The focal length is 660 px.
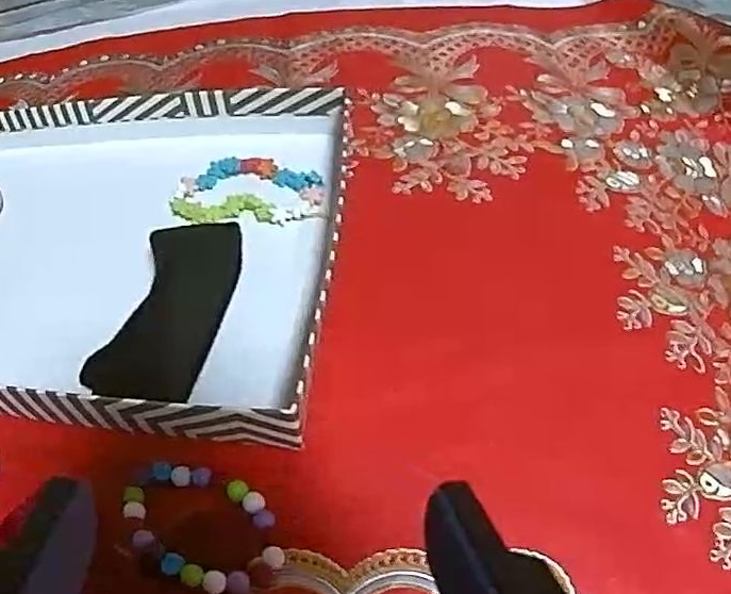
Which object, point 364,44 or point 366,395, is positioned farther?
point 364,44

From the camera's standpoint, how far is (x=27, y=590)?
76mm

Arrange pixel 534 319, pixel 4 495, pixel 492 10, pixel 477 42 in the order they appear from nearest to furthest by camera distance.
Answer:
pixel 4 495, pixel 534 319, pixel 477 42, pixel 492 10

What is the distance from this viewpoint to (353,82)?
46.6 centimetres

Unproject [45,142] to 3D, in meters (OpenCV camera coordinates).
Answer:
(-0.233, -0.118, 0.432)

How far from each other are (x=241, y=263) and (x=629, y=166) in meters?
0.26

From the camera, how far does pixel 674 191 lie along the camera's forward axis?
0.38 meters

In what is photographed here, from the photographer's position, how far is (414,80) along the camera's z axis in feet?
1.52

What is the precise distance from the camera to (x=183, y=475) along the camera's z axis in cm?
27.3

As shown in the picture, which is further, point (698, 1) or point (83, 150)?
point (698, 1)

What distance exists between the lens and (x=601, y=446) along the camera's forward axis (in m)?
0.28

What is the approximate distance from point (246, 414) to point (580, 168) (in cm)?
26.5

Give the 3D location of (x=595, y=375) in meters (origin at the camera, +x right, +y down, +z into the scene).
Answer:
(0.113, 0.037, 0.303)

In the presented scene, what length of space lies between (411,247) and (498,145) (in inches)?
4.27

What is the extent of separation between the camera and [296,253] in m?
0.35

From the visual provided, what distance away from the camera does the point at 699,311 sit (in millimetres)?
323

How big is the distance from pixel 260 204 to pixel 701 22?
1.293 ft

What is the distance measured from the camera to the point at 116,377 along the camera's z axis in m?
0.28

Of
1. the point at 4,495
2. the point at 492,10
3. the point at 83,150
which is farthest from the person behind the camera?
the point at 492,10

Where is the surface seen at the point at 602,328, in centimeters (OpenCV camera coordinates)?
(12.3, 1.5, 32.0)

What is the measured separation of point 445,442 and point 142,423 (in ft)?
0.45

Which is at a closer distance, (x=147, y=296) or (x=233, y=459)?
(x=233, y=459)

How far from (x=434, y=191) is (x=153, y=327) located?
18.6 centimetres
